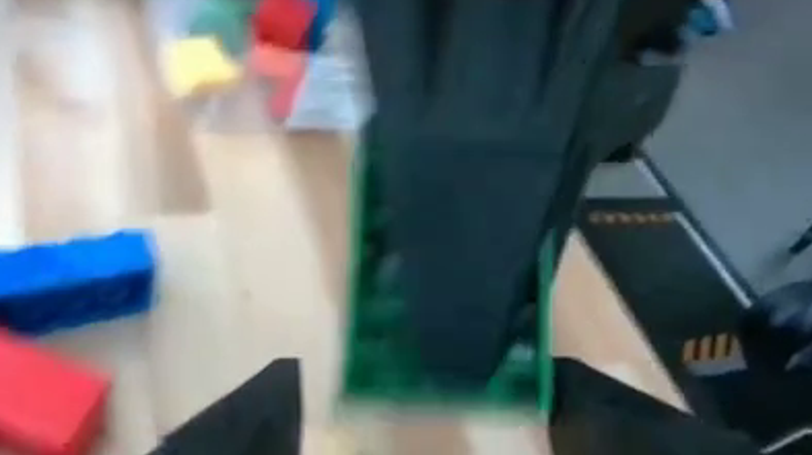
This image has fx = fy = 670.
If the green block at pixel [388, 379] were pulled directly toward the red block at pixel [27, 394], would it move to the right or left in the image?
Left
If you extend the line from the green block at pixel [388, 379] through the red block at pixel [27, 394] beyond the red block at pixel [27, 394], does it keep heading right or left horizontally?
Left
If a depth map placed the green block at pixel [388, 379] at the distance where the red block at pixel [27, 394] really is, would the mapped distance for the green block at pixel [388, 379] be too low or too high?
Too high
